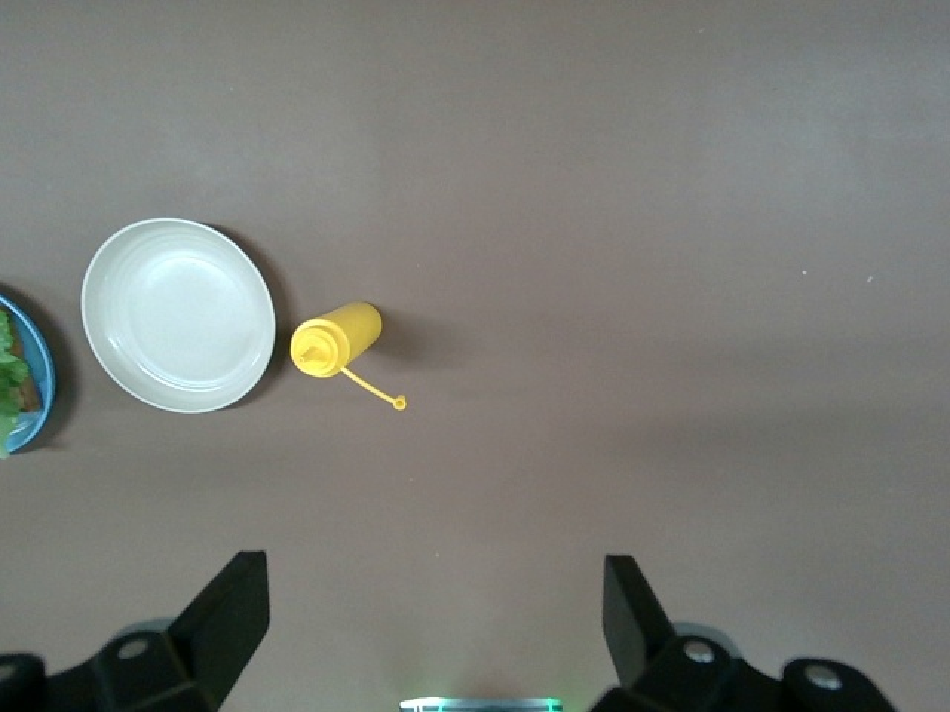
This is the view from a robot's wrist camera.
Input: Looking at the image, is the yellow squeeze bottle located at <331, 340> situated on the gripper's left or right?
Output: Hmm, left.
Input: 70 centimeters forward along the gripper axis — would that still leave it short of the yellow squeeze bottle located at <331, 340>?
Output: no
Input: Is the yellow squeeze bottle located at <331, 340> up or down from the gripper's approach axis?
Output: Move the gripper up.
